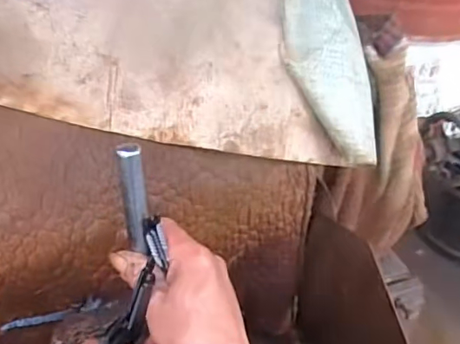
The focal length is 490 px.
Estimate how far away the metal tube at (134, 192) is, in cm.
38.1
